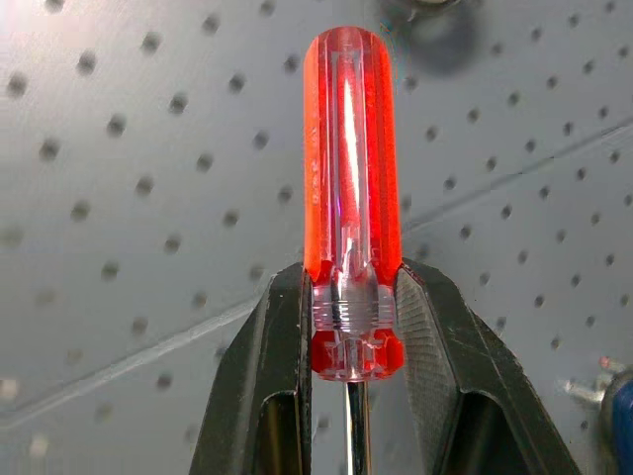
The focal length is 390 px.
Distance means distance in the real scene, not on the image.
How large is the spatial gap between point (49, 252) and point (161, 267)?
4.0 cm

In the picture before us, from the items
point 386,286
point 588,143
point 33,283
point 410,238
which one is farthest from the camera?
point 588,143

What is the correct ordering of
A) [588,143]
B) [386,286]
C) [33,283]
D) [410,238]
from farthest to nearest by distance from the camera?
[588,143]
[410,238]
[33,283]
[386,286]

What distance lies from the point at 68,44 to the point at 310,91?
103 mm

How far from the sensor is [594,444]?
20.6cm

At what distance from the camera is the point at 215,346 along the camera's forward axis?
0.526 ft

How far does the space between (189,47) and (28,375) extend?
0.461 feet

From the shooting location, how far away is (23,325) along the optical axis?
0.14 meters

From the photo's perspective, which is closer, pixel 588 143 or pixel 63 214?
pixel 63 214

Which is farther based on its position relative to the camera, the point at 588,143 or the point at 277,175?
the point at 588,143

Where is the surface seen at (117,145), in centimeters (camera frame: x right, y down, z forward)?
(-7.6, -3.6, 14.9)

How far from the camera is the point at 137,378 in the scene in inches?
6.03

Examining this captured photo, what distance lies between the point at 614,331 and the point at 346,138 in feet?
0.68

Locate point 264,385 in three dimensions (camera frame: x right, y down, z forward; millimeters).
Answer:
(-8, 23, 62)

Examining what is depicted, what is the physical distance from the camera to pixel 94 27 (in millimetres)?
144

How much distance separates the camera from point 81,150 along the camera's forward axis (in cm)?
14.6

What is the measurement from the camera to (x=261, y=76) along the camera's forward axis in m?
0.16

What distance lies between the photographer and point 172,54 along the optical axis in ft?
0.50

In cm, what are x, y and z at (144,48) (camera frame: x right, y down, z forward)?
(-6.6, -7.4, 15.0)

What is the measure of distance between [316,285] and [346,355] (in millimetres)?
18

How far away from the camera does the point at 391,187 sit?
0.10 meters

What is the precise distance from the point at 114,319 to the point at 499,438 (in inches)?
5.56

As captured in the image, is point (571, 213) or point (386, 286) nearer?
point (386, 286)
